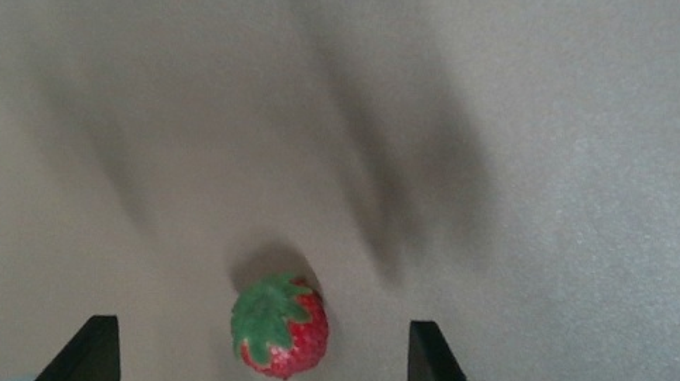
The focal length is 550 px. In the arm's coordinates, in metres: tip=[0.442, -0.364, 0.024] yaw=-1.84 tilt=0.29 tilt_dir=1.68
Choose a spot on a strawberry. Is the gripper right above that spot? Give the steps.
Strawberry: at (280, 325)
Where the gripper would land: (268, 347)
Offset right in the image ≈ 0.003 m
Offset up in the image ≈ 0.006 m
Image right, in the arm's axes = (cos(yaw), sin(yaw)) = (cos(-1.84), sin(-1.84)) = (-0.266, -0.964)
Image up, in the arm's axes = (-sin(yaw), cos(yaw)) = (0.964, -0.266)
Move = offset right · image right + offset up · image up = 0.003 · (-0.266, -0.964) + 0.006 · (0.964, -0.266) = (0.005, -0.004) m
New position = tip + move = (0.442, -0.364) + (0.005, -0.004) = (0.447, -0.368) m
Distance to move = √(0.005² + (-0.004)²) = 0.006 m
Lined up (within 0.02 m)? 0.006 < 0.02, so yes
